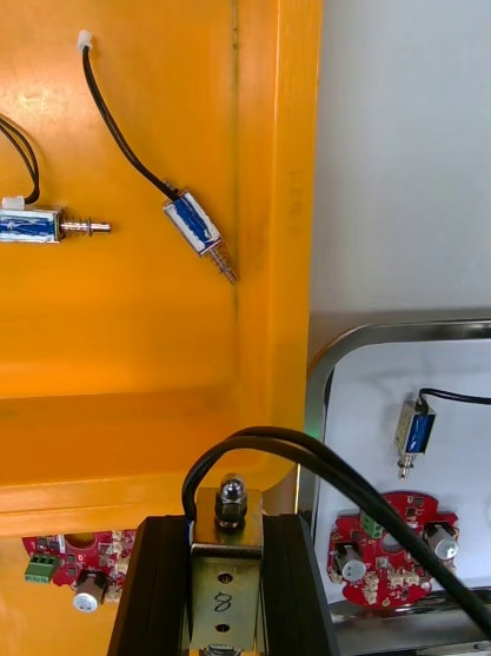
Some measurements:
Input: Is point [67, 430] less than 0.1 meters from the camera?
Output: no
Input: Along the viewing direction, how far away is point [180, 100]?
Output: 0.206 meters
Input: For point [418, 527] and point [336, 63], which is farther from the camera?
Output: point [418, 527]
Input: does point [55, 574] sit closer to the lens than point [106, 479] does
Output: no
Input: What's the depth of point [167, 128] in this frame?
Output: 0.210 meters
